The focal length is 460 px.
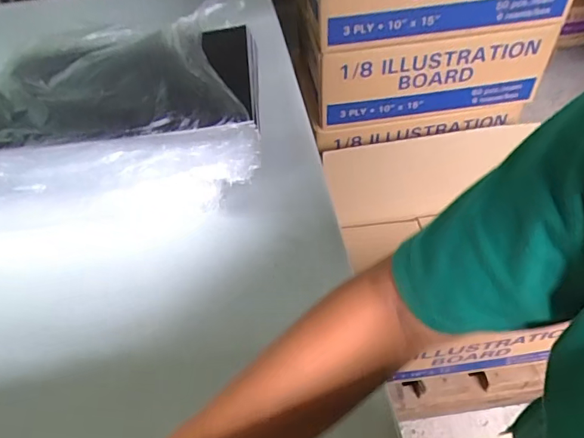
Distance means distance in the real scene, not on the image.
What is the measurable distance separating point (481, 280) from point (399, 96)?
89.0cm

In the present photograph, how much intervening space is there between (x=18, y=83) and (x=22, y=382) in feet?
1.332

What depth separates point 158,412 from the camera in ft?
1.509

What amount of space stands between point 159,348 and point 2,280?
0.767 ft

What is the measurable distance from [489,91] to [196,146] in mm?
816

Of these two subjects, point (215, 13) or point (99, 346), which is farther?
point (215, 13)

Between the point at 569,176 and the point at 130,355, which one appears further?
the point at 130,355

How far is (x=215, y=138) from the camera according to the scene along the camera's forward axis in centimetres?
56.3

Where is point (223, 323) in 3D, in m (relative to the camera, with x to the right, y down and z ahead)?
(-0.080, 0.122, 0.538)

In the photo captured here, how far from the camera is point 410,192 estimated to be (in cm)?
121.2

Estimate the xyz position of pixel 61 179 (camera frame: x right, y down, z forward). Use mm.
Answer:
(-297, -51, 585)

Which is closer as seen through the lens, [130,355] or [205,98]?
[130,355]

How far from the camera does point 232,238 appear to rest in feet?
1.961

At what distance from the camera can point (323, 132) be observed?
1116mm

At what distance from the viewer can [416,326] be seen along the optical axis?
318 millimetres

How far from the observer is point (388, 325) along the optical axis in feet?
1.035

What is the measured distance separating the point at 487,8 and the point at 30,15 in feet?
3.343

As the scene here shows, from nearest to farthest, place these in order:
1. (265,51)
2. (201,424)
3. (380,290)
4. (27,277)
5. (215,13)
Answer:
(201,424), (380,290), (27,277), (215,13), (265,51)

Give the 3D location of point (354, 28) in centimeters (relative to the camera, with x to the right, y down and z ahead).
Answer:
(12.5, -38.0, 93.0)

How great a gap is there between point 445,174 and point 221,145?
78.5 centimetres

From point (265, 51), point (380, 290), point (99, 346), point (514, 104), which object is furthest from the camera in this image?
point (514, 104)

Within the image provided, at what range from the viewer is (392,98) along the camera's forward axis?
108.4 centimetres

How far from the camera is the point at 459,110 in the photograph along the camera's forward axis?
3.705ft
